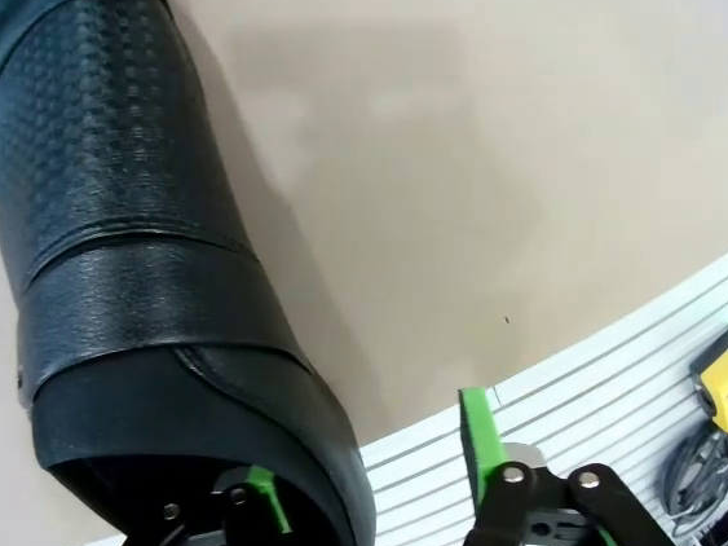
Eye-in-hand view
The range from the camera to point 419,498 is 0.407m.
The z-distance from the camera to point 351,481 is 0.117m.
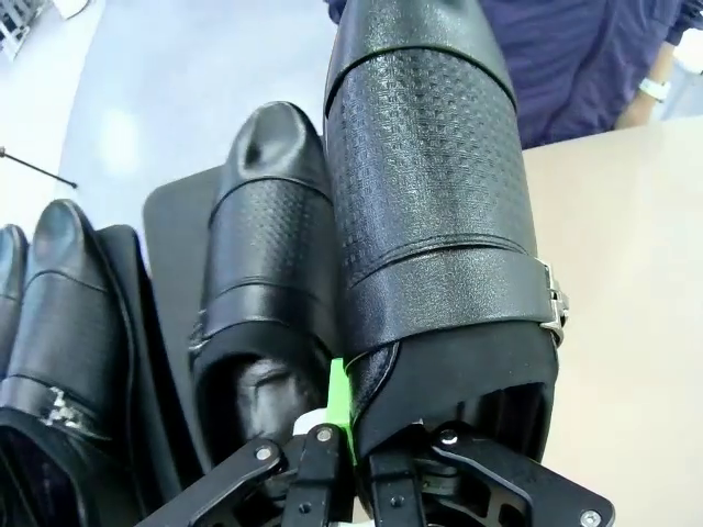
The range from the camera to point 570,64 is 0.325m.
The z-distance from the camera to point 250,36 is 1.479m.
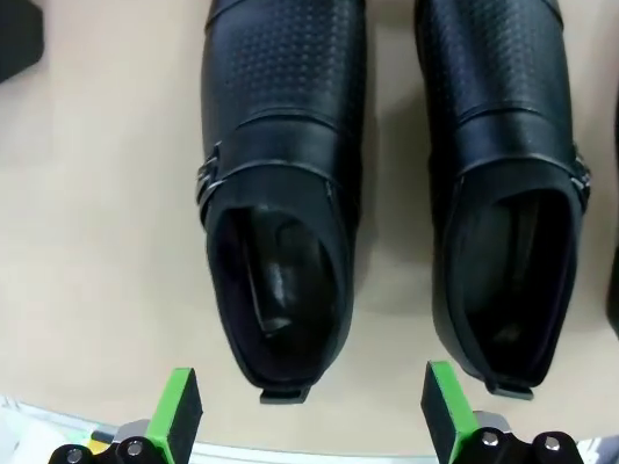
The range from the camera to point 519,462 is 0.086m.
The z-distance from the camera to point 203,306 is 0.303m.
